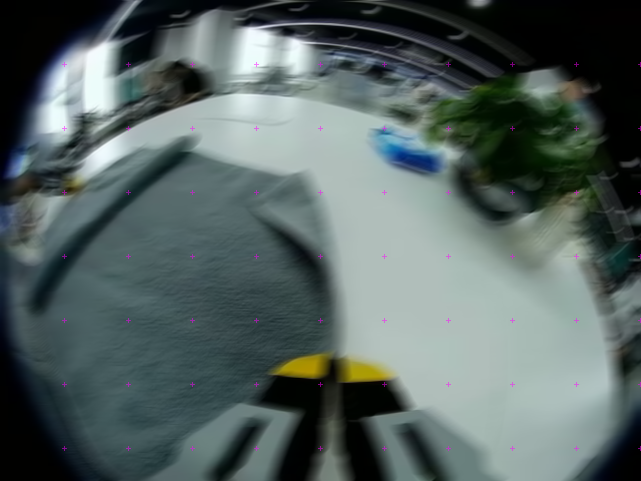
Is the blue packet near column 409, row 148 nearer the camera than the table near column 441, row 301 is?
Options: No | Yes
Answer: No
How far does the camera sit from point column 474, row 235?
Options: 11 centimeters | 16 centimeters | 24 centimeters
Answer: 24 centimeters
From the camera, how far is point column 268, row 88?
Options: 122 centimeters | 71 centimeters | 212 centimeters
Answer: 212 centimeters
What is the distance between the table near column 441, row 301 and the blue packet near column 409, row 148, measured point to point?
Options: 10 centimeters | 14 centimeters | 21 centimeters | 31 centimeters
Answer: 31 centimeters
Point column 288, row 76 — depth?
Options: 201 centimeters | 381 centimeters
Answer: 201 centimeters
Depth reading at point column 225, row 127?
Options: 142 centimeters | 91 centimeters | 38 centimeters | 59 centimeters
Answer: 38 centimeters
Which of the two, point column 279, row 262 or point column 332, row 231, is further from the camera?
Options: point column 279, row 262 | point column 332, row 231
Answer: point column 332, row 231
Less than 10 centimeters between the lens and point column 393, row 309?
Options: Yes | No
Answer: No
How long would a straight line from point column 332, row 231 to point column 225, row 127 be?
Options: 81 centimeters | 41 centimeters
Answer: 41 centimeters
